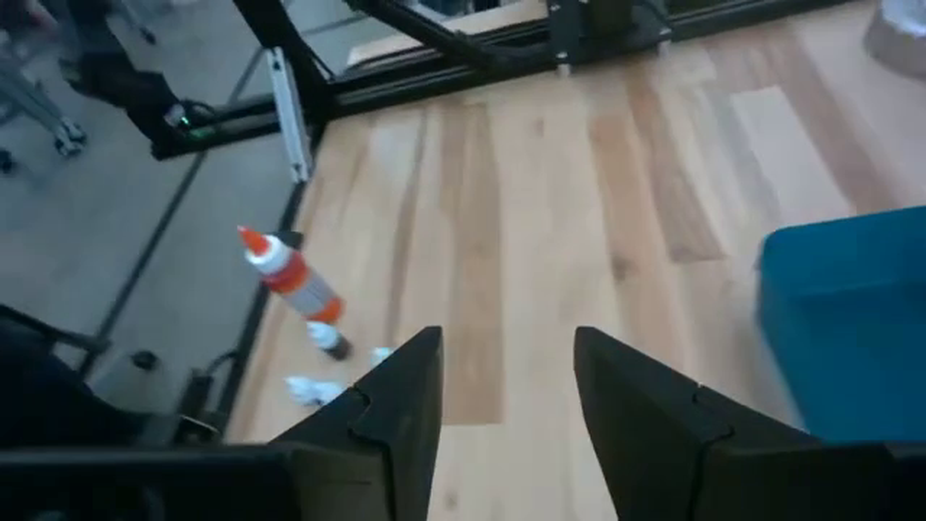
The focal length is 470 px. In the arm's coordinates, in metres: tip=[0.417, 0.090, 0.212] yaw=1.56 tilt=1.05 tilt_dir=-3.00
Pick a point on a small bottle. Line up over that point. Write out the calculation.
Small bottle: pixel (294, 281)
Spot straight below the gripper: (577, 518)
Error right in the picture ~ -0.193 m
Error up in the picture ~ 0.164 m
Picture right, in the arm's axes = (cos(yaw), sin(yaw)) = (cos(1.56), sin(1.56)) = (0.011, 1.000)
Picture up, in the arm's axes = (-sin(yaw), cos(yaw)) = (-1.000, 0.011)
Move = error right * picture right + error up * picture up = -0.193 * (0.011, 1.000) + 0.164 * (-1.000, 0.011) = (-0.166, -0.191) m
New position = tip + move = (0.417, 0.090) + (-0.166, -0.191) = (0.251, -0.101) m
Length of the move = sqrt((-0.166)**2 + (-0.191)**2) = 0.253 m
Lined up already (within 0.02 m)? 0.253 >= 0.02, so no
